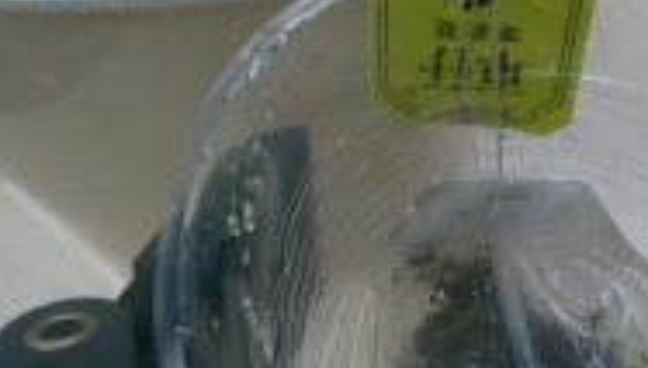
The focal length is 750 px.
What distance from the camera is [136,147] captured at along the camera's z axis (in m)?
0.153

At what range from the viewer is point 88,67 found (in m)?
0.129

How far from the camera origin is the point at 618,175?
0.133m

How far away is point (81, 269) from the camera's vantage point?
23.8 centimetres

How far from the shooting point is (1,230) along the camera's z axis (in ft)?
0.811

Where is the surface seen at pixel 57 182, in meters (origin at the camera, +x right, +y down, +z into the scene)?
(-0.056, -0.001, 0.173)

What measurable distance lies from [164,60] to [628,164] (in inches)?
3.21

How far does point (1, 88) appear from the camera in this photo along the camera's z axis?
140 millimetres

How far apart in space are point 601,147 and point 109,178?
3.94 inches

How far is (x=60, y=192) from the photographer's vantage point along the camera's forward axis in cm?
17.9

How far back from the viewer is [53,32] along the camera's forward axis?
0.120 meters

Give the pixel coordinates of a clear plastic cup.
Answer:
(573, 286)

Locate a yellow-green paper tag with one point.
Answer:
[479, 36]

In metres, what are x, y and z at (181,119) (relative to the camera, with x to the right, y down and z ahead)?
(-0.025, -0.012, 0.143)
